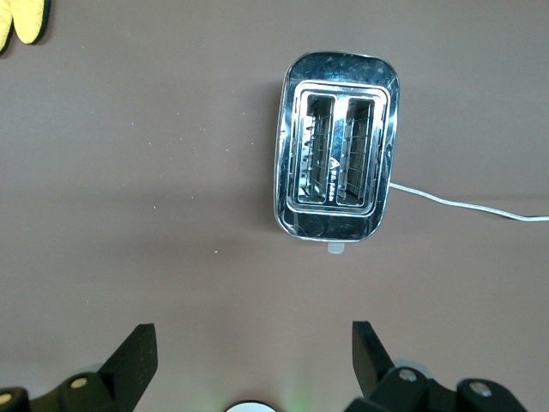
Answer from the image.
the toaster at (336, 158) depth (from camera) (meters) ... 0.431
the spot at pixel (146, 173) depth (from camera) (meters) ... 0.611
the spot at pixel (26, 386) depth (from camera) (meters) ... 0.687
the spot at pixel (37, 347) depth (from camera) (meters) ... 0.672
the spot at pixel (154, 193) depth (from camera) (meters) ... 0.617
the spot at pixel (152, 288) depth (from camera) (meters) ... 0.651
